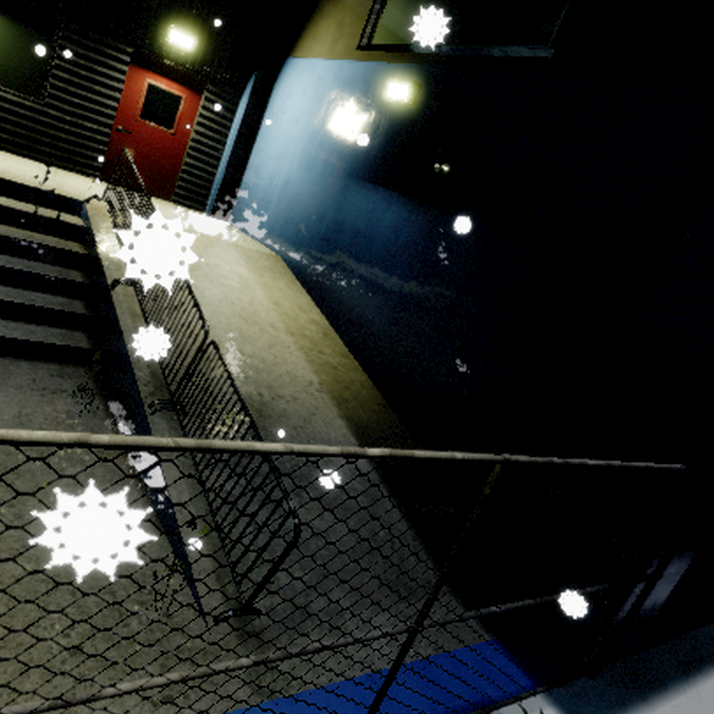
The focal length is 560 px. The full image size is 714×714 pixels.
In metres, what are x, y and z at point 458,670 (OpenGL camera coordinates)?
(0.75, -2.37, -4.44)

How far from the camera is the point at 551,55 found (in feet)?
21.3

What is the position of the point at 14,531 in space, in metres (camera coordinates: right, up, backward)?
(-2.40, -1.22, -3.79)

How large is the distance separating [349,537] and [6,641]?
285 cm

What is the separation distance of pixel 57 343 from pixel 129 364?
1.29 meters

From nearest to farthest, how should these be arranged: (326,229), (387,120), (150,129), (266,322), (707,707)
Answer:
(707,707) < (266,322) < (387,120) < (326,229) < (150,129)

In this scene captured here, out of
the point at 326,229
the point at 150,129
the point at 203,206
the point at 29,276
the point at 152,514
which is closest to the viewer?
the point at 152,514

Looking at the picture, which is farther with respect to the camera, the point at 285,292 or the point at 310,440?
the point at 285,292

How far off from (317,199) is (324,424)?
4675 mm

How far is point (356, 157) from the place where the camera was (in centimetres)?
892

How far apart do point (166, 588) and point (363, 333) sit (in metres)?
4.98

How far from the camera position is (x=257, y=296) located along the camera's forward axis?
8.34m

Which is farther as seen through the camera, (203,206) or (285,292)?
(203,206)

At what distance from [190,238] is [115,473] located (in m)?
4.42

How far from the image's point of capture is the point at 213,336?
266 inches

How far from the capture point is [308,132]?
10.1 metres

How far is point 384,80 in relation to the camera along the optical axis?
340 inches

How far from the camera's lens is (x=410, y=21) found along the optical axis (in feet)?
28.0

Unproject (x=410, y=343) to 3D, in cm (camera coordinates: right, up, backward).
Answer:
(68, 20, -754)

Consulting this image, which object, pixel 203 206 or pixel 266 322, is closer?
pixel 266 322

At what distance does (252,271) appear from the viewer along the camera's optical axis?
29.5ft

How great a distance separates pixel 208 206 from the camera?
11692 millimetres

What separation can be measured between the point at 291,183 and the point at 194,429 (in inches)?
252
